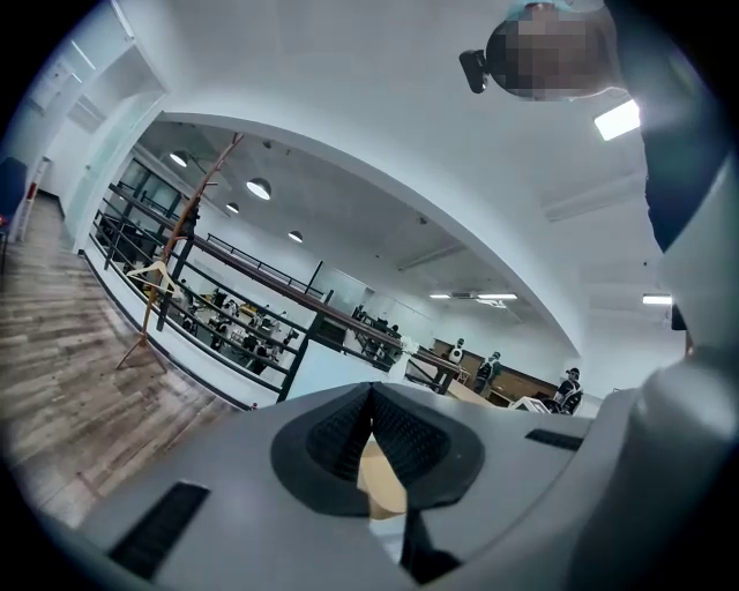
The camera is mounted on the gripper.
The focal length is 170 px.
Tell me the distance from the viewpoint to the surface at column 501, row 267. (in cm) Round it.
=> about 156 centimetres
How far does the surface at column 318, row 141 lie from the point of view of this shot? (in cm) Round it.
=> about 110 centimetres
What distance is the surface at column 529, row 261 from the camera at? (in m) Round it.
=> about 1.58 metres
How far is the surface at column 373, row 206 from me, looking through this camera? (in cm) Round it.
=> about 382 centimetres
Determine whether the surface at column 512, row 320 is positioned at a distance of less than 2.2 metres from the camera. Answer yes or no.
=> no
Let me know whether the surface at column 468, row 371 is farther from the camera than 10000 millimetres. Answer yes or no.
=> no
